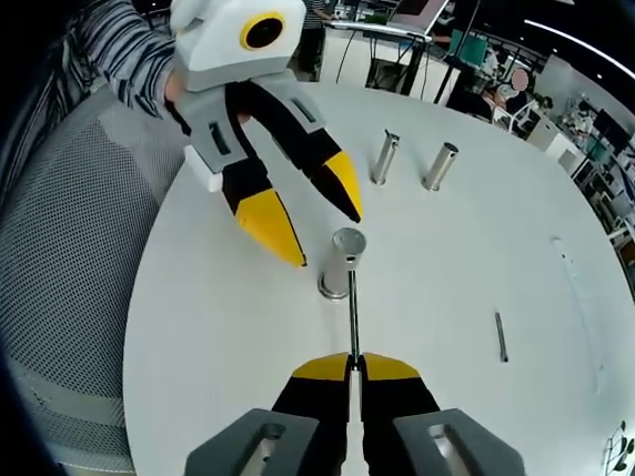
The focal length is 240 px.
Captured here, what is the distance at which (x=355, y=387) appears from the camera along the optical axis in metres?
0.138

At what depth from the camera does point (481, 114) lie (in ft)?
5.240

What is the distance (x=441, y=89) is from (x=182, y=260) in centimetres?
197.3

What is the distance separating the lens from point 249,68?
11.6 cm

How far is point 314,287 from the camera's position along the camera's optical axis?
0.181 m

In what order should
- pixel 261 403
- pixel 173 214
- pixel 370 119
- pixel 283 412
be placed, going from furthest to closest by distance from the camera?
pixel 370 119
pixel 173 214
pixel 261 403
pixel 283 412

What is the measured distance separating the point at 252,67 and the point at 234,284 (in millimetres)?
159

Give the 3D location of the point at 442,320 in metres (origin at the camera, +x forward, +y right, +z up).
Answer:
(0.170, 0.104, -0.069)

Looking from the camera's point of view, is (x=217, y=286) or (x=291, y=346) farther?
(x=217, y=286)

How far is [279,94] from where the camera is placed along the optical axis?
141 millimetres

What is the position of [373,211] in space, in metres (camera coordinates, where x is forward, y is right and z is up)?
(0.234, 0.057, 0.028)

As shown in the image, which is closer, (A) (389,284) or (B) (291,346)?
(B) (291,346)

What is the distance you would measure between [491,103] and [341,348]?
2460 mm

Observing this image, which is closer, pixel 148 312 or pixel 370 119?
pixel 148 312

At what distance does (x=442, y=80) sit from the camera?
142.7 centimetres

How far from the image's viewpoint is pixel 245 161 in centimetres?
12.0

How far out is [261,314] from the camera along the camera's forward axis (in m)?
0.165

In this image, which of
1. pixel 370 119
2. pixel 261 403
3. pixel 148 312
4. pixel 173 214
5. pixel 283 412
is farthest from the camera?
pixel 370 119

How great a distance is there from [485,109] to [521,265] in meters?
2.248

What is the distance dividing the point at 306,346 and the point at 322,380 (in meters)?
0.080

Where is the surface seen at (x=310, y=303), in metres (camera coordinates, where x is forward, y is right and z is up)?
(0.174, -0.006, -0.049)

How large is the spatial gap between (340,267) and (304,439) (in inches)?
4.15

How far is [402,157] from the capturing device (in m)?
0.303
